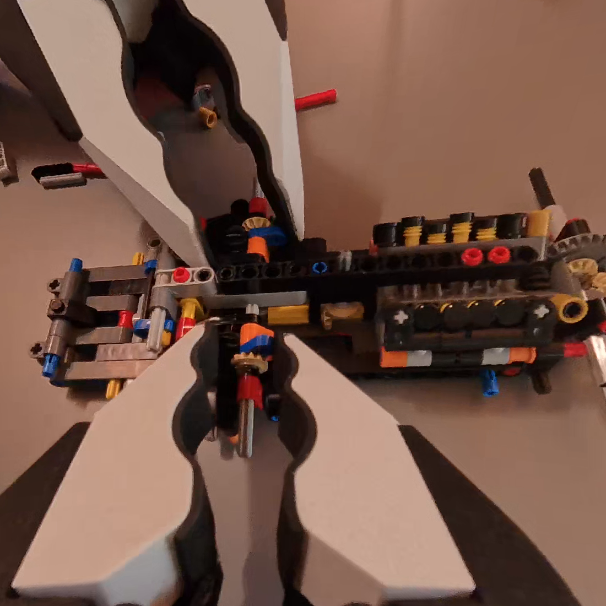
Operator: How far does the camera sit from the spot at pixel column 201, row 412? Measure in centimeters.
Robot: 9.8
Operator: Which object lies further away from the lens, the spot at pixel column 319, row 425 or the spot at pixel column 235, row 261?
Robot: spot at pixel column 235, row 261
Operator: Which one is closer to the lens, the spot at pixel column 428, row 401 or the spot at pixel column 431, row 59, in this image?
Robot: spot at pixel column 428, row 401
Operator: Please report the distance between the lens and the spot at pixel column 115, row 232. Measure in centimeters.
Robot: 21.4
Operator: please estimate depth for the spot at pixel column 591, row 385
Measure in centimeters.
Robot: 16.7
Operator: What's the distance between the spot at pixel column 428, row 401 and the spot at pixel column 319, row 425? Measure in centimeters.
Robot: 8.5
Operator: How much is the distance from the spot at pixel column 201, row 412 to the spot at pixel column 431, row 59? Measure in centimeters.
Robot: 23.6
